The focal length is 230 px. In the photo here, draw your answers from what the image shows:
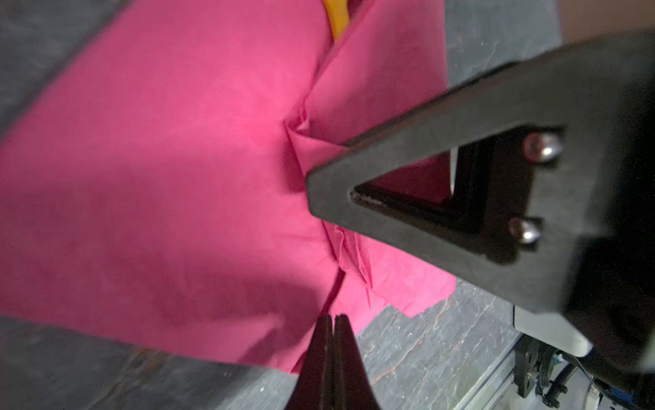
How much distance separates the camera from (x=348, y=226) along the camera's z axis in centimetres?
7.9

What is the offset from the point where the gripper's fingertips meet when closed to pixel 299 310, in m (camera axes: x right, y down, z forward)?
(-0.013, -0.006, 0.003)

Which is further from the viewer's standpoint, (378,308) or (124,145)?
(378,308)

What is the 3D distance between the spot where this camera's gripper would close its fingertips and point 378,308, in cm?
3.8

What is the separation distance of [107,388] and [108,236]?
0.046 metres

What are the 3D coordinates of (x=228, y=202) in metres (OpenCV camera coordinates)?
(-0.035, 0.001, 0.076)

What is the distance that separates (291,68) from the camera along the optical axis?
7.8cm

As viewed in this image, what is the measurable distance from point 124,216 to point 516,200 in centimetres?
10.9

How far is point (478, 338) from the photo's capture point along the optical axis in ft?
0.643

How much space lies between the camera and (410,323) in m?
0.144

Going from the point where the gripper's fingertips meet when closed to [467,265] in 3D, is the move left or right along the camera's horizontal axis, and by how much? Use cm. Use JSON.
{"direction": "right", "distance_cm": 4.2}

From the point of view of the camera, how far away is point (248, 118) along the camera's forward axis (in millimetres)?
74

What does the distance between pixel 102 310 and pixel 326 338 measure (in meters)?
0.065

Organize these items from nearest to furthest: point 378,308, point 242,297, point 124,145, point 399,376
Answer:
point 124,145, point 242,297, point 378,308, point 399,376

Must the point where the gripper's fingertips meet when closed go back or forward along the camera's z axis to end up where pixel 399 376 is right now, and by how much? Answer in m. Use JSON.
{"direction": "forward", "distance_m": 0.052}

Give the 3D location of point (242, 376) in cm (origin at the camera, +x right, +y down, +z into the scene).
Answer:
(-3.6, 6.7, 9.2)

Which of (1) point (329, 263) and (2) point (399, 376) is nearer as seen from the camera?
(1) point (329, 263)

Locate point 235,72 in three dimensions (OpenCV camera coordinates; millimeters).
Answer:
(-29, -35, 69)

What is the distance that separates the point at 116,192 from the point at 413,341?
0.166m

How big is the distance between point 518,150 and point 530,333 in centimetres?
25.4

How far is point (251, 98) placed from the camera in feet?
0.239

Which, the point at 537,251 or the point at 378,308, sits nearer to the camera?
the point at 537,251

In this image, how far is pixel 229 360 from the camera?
0.279 feet

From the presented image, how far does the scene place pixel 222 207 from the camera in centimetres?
7.6

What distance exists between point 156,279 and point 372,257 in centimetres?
7.5

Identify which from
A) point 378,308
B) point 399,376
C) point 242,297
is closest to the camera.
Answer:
point 242,297

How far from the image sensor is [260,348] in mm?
91
